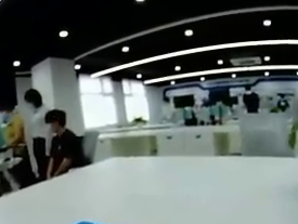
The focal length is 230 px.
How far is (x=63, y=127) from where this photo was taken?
218.1 centimetres

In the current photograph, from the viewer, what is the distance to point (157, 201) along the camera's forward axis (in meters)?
0.578

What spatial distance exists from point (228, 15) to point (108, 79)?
317.9 centimetres

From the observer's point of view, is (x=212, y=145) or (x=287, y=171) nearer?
(x=287, y=171)

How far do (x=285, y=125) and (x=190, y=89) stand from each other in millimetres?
4147

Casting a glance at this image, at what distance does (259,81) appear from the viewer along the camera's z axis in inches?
196.87

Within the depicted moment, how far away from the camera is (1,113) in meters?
1.776

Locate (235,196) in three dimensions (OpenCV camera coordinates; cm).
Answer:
(23.9, 21.2, 55.5)

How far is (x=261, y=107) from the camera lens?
484.9 cm

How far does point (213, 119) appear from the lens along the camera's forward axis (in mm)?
5336

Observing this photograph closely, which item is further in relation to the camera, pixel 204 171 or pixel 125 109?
pixel 125 109

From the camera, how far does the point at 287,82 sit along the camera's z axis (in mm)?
4698

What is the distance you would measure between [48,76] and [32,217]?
399.8 cm

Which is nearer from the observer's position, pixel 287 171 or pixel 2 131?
pixel 287 171

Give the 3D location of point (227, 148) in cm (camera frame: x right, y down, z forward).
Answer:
(117.2, 49.8, 326.6)

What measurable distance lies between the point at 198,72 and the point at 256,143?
4171 millimetres

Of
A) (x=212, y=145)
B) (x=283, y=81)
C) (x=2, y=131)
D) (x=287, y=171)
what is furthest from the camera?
(x=283, y=81)

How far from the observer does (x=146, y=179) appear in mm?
821

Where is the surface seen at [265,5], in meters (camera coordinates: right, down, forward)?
(1.893, -1.832, 3.096)

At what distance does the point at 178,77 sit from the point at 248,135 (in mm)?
4149

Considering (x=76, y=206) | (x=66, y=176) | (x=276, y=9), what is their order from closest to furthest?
(x=76, y=206) < (x=66, y=176) < (x=276, y=9)

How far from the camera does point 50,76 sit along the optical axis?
13.206 ft

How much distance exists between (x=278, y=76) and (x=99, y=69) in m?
4.260
